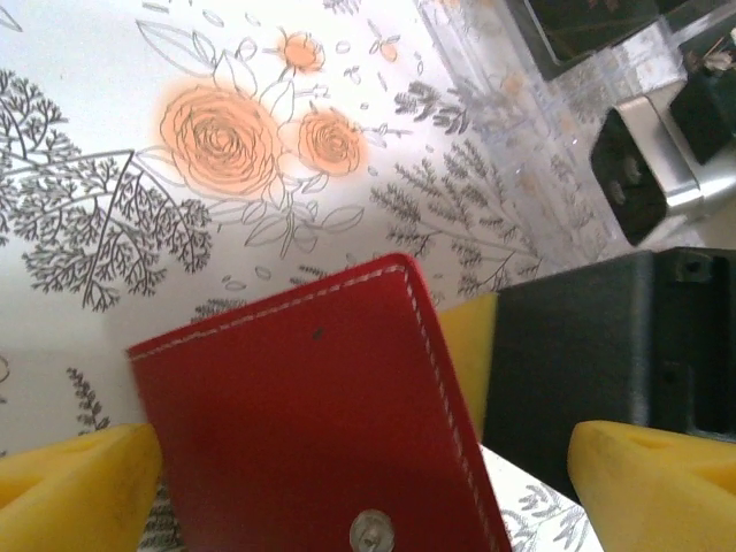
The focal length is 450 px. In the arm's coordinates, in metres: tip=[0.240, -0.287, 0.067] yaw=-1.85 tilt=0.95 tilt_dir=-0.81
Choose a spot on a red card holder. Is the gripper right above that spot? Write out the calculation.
Red card holder: at (307, 414)
Going straight down, the gripper lands at: (363, 440)
Gap right in the image ≈ -0.010 m
Gap up in the image ≈ 0.005 m
Image right, in the arm's axes = (cos(yaw), sin(yaw)) = (cos(-1.85), sin(-1.85)) = (-0.276, -0.961)
Image up, in the arm's axes = (-sin(yaw), cos(yaw)) = (0.961, -0.276)
Move = gap right × image right + gap up × image up = -0.010 × (-0.276, -0.961) + 0.005 × (0.961, -0.276) = (0.008, 0.008) m
Goal = tip + move = (0.240, -0.287) + (0.008, 0.008) = (0.248, -0.279) m
Length of the move = √(0.008² + 0.008²) = 0.011 m
Lined up (within 0.02 m)? 0.011 < 0.02, so yes
